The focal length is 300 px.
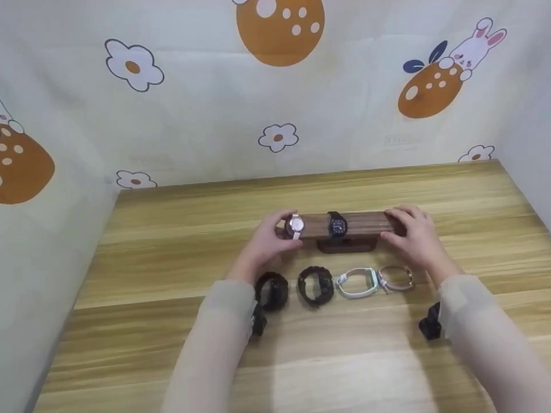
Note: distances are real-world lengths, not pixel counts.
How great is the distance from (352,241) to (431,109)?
1.095 feet

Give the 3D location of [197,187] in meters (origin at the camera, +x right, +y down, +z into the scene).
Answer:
(-0.196, -0.049, 0.794)

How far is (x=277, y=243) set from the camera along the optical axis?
546mm

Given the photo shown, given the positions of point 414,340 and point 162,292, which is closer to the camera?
point 414,340

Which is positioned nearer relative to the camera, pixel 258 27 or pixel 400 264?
pixel 258 27

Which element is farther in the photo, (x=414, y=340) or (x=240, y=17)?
(x=414, y=340)

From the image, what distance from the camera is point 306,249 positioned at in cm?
64.3

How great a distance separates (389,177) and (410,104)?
189 mm

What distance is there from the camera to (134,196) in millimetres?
800

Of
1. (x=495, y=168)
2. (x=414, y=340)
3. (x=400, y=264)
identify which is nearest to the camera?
(x=414, y=340)

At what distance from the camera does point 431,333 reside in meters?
0.45

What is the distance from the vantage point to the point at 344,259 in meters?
0.62

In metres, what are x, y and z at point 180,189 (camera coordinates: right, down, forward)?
(-0.238, -0.042, 0.796)

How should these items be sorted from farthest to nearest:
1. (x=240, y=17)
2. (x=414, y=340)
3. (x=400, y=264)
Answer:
1. (x=400, y=264)
2. (x=414, y=340)
3. (x=240, y=17)

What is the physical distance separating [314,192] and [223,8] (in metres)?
0.42

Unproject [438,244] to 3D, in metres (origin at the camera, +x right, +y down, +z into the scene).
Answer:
(0.278, 0.066, 0.484)

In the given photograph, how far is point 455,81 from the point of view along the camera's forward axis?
555 mm

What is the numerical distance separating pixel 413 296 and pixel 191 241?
47.1cm

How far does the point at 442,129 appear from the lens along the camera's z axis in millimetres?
669

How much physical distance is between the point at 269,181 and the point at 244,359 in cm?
40.9

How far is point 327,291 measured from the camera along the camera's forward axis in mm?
541

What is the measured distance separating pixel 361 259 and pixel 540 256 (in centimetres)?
36.7

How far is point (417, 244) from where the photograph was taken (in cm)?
49.4
